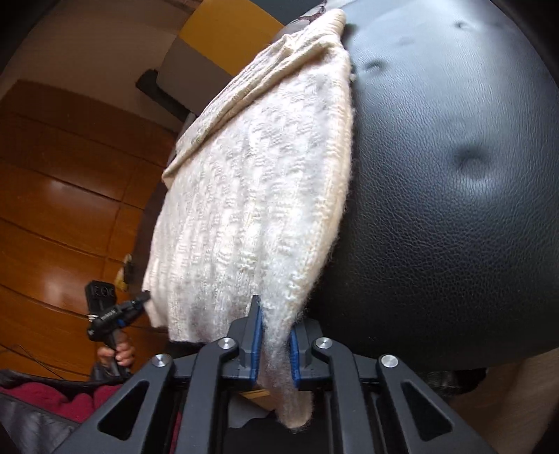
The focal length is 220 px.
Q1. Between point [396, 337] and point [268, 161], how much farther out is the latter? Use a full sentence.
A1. Along the optical axis, point [268, 161] is offset behind point [396, 337] by 8.0 centimeters.

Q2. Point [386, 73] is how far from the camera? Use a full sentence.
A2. Looking through the camera, point [386, 73] is about 12.4 centimeters away.

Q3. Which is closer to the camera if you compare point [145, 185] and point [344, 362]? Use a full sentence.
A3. From the camera's viewpoint, the closer of point [145, 185] and point [344, 362] is point [344, 362].

